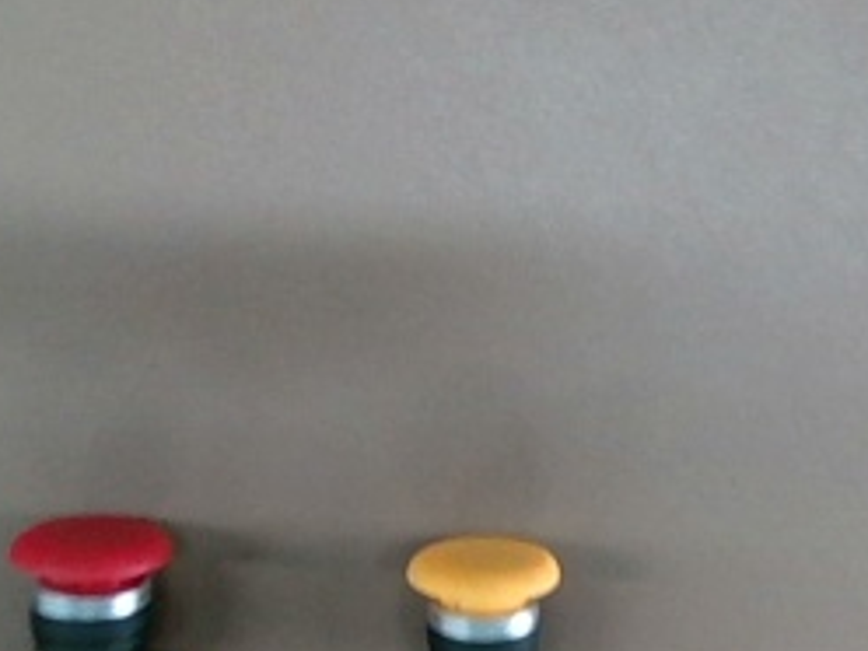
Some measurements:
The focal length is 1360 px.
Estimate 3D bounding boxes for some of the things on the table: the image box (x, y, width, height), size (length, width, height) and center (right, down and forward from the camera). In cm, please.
- red push button: [10, 514, 165, 81]; [3.6, 1.3, 2.9]; [-8.6, 5.9, 36.0] cm
- yellow push button: [406, 536, 154, 84]; [3.6, 1.5, 2.6]; [1.3, 6.6, 35.7] cm

